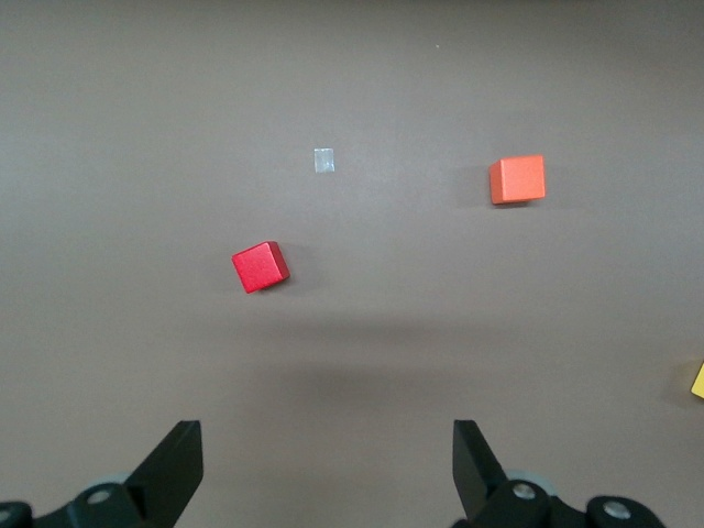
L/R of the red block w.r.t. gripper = Left.
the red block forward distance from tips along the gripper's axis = 13.6 inches.
